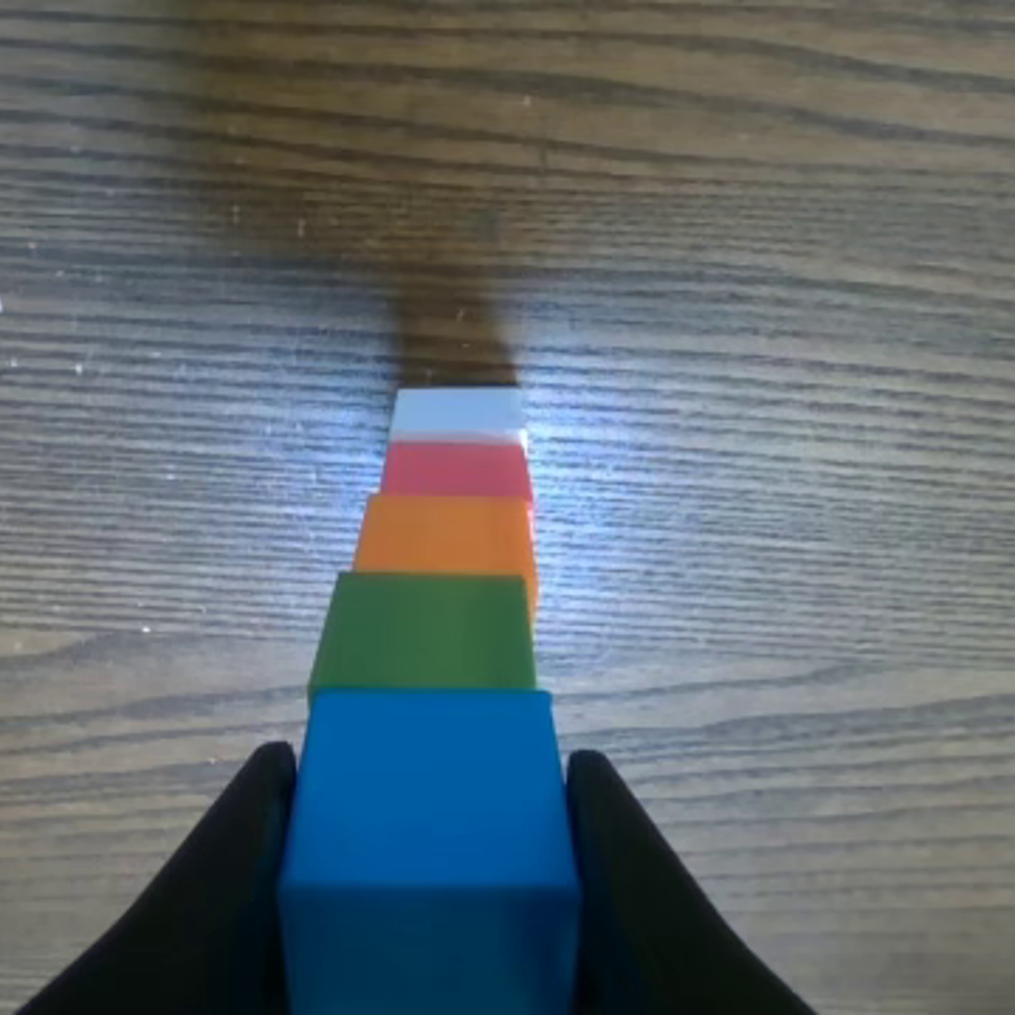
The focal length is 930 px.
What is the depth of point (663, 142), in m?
0.17
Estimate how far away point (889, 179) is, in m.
0.18
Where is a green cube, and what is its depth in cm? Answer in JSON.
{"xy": [427, 632], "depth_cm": 11.4}
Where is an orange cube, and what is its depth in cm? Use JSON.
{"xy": [427, 534], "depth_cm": 13.6}
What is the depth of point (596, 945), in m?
0.08
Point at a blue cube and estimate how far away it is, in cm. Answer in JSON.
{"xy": [427, 869], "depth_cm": 8.0}
